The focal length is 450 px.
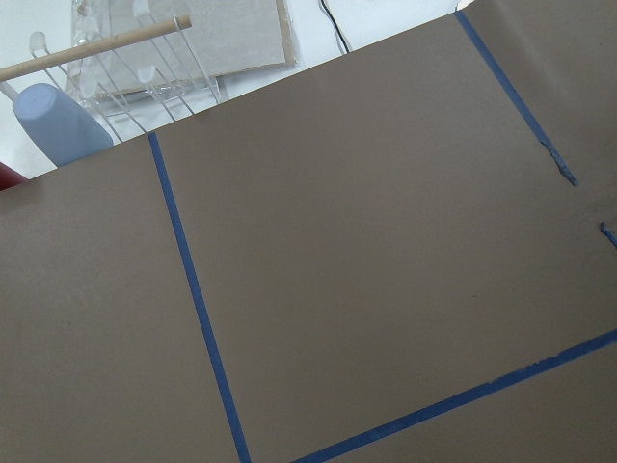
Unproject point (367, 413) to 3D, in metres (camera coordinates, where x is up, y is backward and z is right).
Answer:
(-0.166, -0.415, 0.054)

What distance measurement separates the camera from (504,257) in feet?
1.461

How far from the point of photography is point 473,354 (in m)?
0.420

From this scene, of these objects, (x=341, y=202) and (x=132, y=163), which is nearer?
(x=341, y=202)

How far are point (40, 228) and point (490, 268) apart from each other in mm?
497

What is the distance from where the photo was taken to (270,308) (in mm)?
457

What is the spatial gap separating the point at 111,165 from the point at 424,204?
1.201ft

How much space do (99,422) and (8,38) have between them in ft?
2.103

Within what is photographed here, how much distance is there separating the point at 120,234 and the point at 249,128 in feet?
0.625

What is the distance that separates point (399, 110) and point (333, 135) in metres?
0.081

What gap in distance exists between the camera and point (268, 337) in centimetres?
44.8

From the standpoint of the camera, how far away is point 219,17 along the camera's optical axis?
672 mm

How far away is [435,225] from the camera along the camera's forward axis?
46.4 cm

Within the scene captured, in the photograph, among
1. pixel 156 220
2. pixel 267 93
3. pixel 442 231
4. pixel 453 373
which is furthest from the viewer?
pixel 267 93

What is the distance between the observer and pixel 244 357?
445mm

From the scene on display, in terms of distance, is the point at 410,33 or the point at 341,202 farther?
the point at 410,33

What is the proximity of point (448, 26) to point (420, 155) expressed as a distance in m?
0.178

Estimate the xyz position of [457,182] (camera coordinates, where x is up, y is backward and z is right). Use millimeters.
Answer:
(54, -476, 157)

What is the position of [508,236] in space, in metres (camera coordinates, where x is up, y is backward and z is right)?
(-0.003, -0.451, 0.201)

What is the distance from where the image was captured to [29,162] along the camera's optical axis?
2.154 ft

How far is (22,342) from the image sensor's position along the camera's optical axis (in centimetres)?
47.7

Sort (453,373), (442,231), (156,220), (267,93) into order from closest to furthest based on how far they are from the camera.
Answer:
(453,373) → (442,231) → (156,220) → (267,93)
